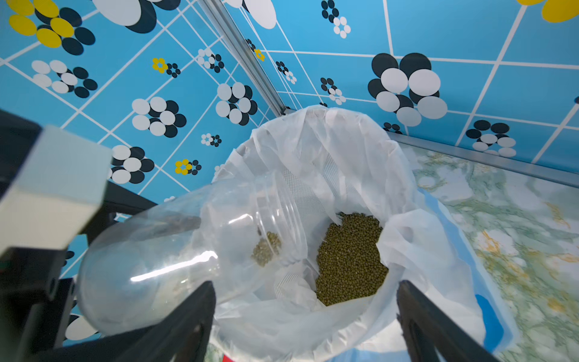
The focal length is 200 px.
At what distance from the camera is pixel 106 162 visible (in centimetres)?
7.7

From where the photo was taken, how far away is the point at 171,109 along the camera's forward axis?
52.5 centimetres

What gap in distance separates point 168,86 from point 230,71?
0.175 metres

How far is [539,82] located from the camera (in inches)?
11.20

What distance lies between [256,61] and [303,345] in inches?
25.79

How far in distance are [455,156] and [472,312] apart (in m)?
0.401

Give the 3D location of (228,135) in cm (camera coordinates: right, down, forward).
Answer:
(-23.6, -12.6, 65.9)

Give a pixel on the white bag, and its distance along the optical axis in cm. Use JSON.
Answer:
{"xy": [345, 150], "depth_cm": 25.8}

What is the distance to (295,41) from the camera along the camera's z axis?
1.560ft

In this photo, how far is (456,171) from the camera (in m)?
0.402

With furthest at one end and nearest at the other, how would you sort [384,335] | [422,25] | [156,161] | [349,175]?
1. [156,161]
2. [422,25]
3. [349,175]
4. [384,335]

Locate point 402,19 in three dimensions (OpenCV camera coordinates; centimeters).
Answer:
(16.2, -23.5, 32.3)

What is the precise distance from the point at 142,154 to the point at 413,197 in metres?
0.613

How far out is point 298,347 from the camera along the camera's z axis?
0.140 metres

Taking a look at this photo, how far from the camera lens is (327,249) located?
42.6cm

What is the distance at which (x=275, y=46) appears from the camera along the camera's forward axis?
1.721ft

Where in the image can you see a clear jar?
(188, 251)

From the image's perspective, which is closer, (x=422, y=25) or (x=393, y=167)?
(x=393, y=167)

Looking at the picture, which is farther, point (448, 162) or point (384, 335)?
point (448, 162)
